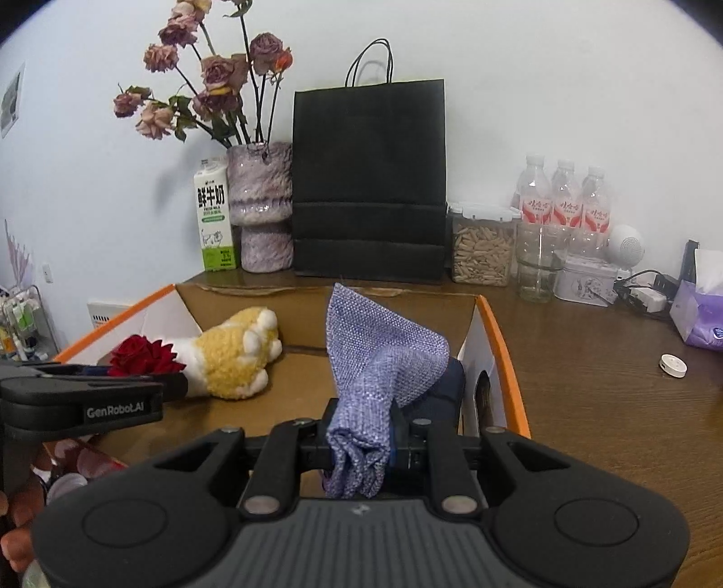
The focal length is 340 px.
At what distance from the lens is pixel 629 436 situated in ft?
0.663

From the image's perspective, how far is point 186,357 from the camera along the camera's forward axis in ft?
0.803

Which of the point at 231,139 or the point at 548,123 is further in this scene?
the point at 231,139

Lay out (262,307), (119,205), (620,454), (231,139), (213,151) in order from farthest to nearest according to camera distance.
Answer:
(119,205) > (213,151) > (231,139) > (262,307) > (620,454)

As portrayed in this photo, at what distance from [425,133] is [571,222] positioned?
0.958ft

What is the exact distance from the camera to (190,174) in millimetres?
670

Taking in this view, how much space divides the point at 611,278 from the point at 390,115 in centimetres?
42.9

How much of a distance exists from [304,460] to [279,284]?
48.5 cm

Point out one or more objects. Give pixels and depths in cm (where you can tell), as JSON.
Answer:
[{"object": "small white cap", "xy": [673, 365]}, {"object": "folded purple woven cloth", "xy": [380, 353]}, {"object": "plush toy", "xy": [235, 358], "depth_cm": 24.5}, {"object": "box", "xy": [502, 344], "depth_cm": 20.4}, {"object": "tissue pack", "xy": [701, 317]}, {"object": "rose", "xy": [143, 355], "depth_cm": 19.2}]

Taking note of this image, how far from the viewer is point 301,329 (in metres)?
0.331

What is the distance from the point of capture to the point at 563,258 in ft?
1.497

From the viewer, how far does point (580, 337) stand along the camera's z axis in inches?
13.98

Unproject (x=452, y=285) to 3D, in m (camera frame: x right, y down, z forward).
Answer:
(0.145, -0.067, 0.526)

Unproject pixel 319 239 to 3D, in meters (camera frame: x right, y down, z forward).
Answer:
(-0.072, -0.145, 0.545)

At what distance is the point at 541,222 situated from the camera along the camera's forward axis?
18.85 inches

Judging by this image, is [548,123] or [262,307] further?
[548,123]

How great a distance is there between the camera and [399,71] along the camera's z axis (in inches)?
18.96

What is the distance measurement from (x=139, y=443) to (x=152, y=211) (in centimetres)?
76.8
